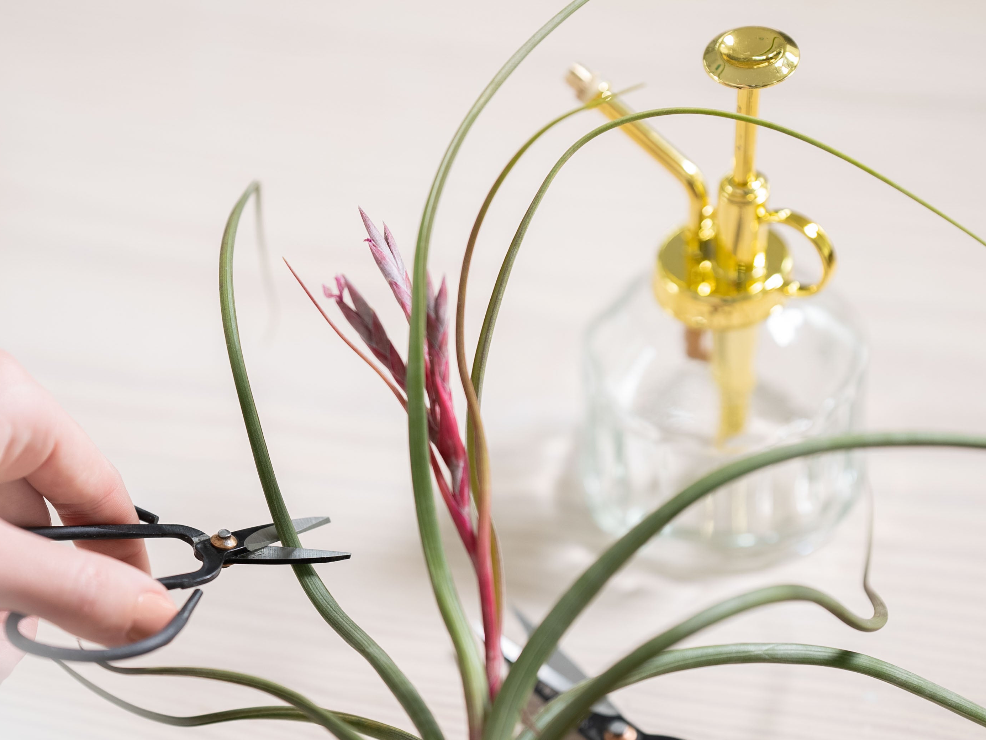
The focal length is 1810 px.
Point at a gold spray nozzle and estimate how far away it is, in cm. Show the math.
Location: (732, 231)
Opposite edges: (717, 37), (734, 436)
Span in pixels = √((734 - 717)² + (436 - 37)²) = 399 px
True span ≈ 10.9 cm
Distance from the camera = focal length × true span / span in pixels = 1810 × 10.9 / 399 = 49.4 cm
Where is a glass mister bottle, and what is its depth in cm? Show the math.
Location: (722, 351)
Opposite edges: (722, 35), (722, 560)
Span in pixels = 560 - 35 = 525 px
True span ≈ 16.0 cm
Distance from the camera = focal length × true span / span in pixels = 1810 × 16.0 / 525 = 55.2 cm
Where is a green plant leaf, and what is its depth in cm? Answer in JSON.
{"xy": [289, 536], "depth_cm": 43.8}
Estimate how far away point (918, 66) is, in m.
0.68
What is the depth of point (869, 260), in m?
0.61
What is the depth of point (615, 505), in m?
0.55
